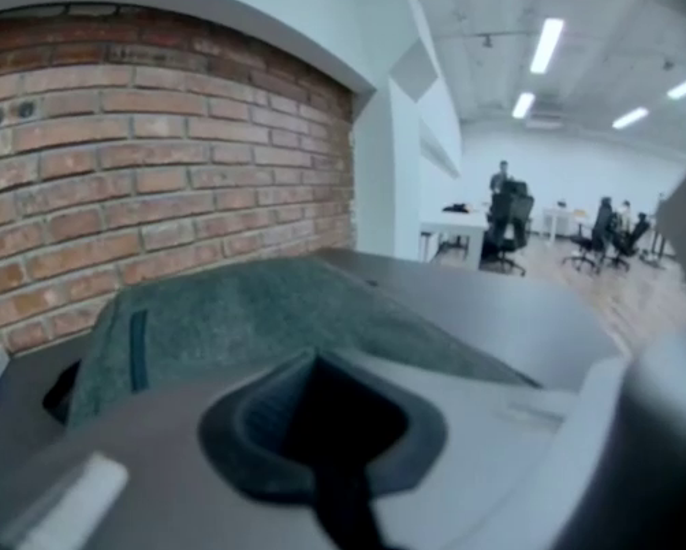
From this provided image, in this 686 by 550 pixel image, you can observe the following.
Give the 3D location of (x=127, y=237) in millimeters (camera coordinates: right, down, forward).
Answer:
(-409, -60, 264)

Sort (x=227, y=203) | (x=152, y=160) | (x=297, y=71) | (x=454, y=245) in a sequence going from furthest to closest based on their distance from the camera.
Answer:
(x=454, y=245)
(x=297, y=71)
(x=227, y=203)
(x=152, y=160)

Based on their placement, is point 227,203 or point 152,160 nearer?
point 152,160

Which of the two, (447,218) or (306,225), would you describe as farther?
(447,218)

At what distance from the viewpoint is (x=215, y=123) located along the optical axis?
343mm

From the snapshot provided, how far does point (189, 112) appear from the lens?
0.29 metres

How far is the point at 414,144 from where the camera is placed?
36.48 inches

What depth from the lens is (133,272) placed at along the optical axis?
0.937 ft

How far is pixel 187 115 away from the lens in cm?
28.6

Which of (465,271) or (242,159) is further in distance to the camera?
(465,271)

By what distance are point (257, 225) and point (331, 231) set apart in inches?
13.41

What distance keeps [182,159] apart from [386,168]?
735 millimetres

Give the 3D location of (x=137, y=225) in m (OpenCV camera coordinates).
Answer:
(-0.396, -0.087, 0.274)

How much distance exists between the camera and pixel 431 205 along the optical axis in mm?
2293

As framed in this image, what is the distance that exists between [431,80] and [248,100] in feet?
3.19

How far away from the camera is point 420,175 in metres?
1.04

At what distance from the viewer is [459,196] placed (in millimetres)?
4192

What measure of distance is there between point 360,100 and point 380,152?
0.26 m

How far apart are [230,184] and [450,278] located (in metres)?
0.60

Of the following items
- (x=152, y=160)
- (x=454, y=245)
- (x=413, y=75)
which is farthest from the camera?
(x=454, y=245)

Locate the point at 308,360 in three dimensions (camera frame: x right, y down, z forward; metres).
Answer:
(-0.017, 0.043, 0.100)

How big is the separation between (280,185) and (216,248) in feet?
0.87

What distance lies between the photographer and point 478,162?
3740 mm
